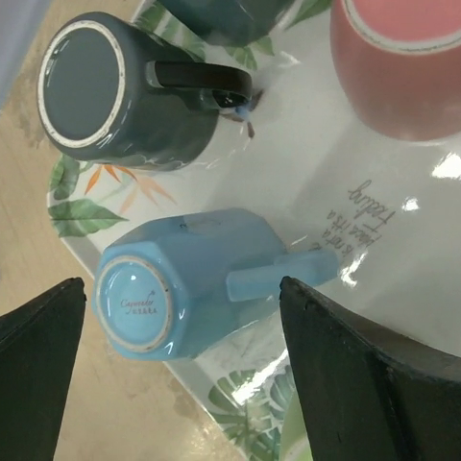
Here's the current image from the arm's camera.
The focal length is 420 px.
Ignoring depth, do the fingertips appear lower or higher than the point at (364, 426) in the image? higher
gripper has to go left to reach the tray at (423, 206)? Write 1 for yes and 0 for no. 0
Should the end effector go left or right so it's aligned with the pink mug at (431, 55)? right
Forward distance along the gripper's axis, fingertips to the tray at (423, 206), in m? 0.086
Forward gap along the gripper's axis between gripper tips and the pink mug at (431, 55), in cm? 5.4
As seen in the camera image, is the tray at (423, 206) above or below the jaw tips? above
